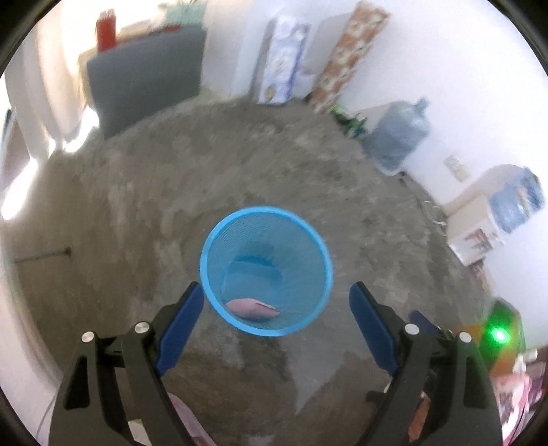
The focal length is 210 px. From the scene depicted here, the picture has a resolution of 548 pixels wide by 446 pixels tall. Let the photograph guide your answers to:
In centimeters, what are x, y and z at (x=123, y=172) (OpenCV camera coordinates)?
(-55.4, -21.7, 61.0)

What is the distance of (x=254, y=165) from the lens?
78.4 centimetres

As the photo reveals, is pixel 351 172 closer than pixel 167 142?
No

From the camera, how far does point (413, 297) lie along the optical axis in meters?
0.739

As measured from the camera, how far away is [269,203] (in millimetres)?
727

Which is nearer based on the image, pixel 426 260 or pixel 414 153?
pixel 426 260

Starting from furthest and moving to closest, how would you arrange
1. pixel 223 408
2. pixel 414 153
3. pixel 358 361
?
pixel 414 153, pixel 358 361, pixel 223 408

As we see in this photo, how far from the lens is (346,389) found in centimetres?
51.2

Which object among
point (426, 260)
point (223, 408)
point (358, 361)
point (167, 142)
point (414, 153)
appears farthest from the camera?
point (414, 153)

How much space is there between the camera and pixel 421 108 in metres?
0.747

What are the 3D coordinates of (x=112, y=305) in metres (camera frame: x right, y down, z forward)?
(-0.453, 0.209, 0.437)

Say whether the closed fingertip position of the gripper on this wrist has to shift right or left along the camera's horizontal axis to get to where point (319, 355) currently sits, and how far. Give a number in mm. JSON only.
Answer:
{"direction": "right", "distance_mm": 138}

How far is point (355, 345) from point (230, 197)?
0.654 m

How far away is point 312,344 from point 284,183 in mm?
573

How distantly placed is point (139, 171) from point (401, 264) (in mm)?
1118

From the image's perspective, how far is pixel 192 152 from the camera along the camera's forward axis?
731mm

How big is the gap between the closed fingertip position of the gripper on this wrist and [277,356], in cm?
50.2

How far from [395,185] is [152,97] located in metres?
1.317

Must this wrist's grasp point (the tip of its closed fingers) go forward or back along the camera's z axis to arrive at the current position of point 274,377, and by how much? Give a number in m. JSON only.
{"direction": "forward", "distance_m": 0.360}

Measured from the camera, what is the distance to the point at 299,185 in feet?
2.639

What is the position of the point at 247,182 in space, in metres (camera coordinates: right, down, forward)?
(-0.096, -0.174, 0.740)

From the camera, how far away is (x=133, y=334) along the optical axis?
0.064m

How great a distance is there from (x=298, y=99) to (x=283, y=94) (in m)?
0.213

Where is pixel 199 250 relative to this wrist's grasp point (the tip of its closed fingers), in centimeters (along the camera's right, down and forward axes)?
(-21.6, 2.3, 45.7)

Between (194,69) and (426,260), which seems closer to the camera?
(194,69)

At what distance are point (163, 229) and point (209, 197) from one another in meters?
0.184

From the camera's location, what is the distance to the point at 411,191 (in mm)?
1076
